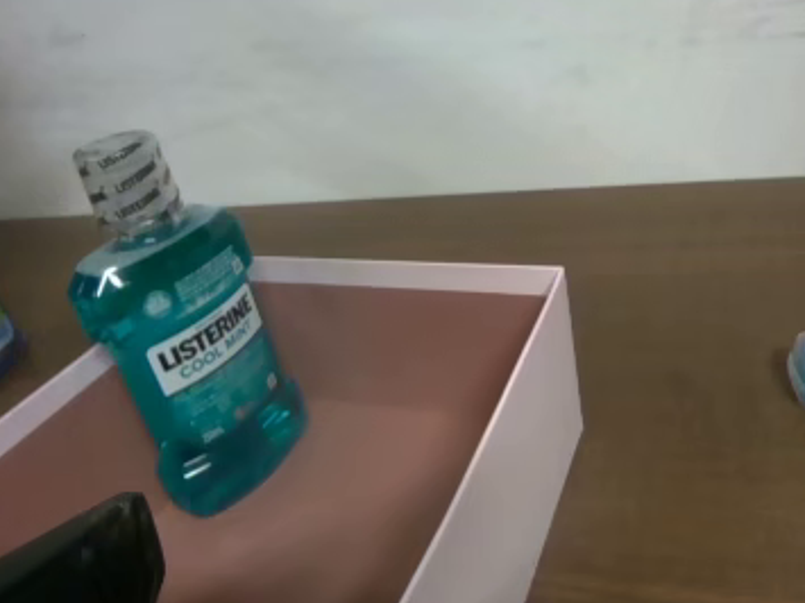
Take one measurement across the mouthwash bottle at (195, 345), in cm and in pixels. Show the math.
Physical span ≈ 17.3 cm
Opposite edges: (95, 143), (263, 480)
Span in the image = √((263 - 95)² + (480 - 143)²) = 377 px
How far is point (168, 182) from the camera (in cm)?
30.2
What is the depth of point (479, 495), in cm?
23.2
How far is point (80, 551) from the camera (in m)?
0.079
